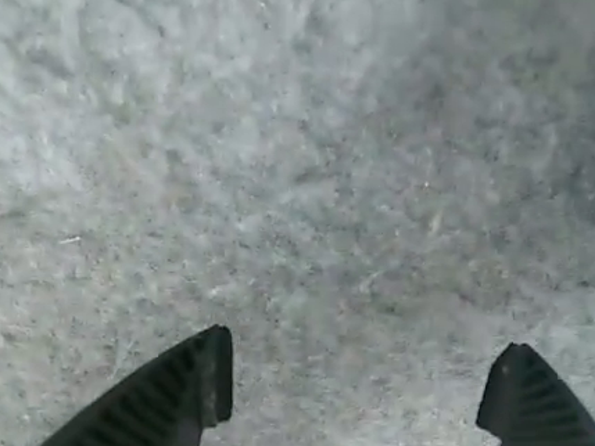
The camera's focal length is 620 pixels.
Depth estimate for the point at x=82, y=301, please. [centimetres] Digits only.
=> 20.0
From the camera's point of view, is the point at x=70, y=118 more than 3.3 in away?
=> yes
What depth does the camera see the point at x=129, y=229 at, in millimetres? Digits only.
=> 185
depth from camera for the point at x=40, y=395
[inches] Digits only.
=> 8.7
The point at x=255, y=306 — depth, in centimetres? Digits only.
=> 19.5
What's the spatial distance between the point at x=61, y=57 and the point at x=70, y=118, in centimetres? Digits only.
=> 1.6
